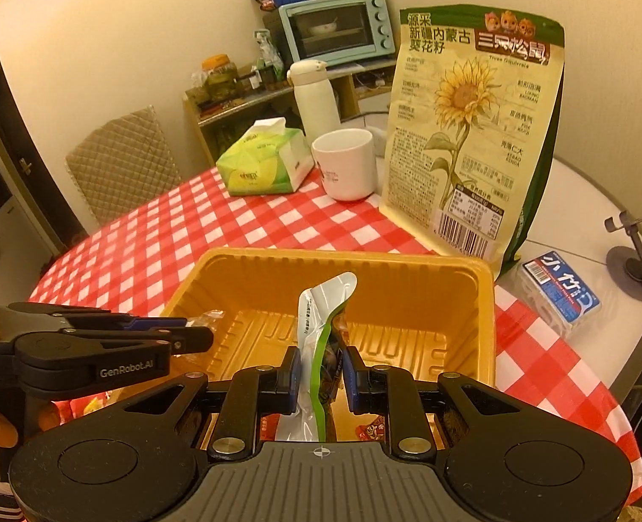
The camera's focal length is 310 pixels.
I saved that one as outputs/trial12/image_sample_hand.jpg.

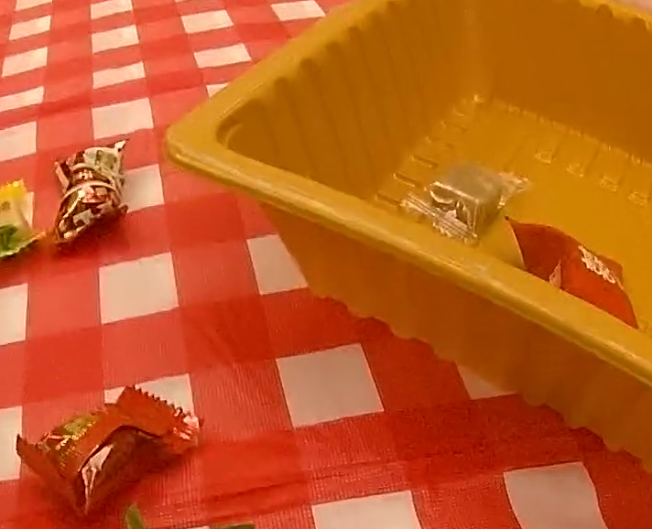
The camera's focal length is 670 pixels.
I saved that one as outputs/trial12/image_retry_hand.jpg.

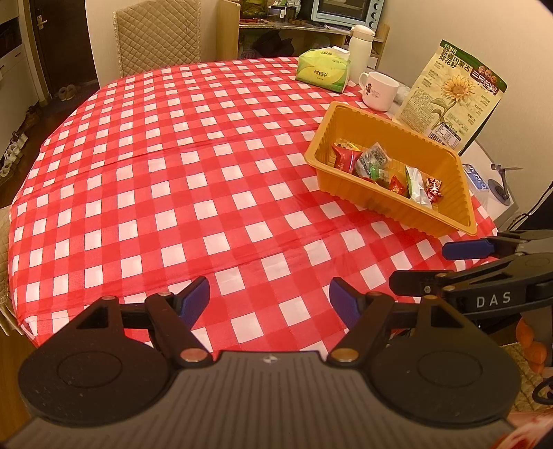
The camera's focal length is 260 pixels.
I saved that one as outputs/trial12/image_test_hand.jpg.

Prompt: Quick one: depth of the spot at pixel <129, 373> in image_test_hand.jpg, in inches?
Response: It's about 1.9in away.

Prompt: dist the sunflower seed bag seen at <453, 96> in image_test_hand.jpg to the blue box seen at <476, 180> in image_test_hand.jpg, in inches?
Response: Best guess: 7.6in.

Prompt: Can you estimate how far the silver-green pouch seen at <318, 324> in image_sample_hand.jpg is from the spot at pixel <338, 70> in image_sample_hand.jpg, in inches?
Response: I get 48.4in.

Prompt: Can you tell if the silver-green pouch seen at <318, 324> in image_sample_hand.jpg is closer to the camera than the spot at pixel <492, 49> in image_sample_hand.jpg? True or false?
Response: True

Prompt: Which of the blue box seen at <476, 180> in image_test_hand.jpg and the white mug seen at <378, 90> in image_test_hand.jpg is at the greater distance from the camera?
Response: I'd go with the white mug.

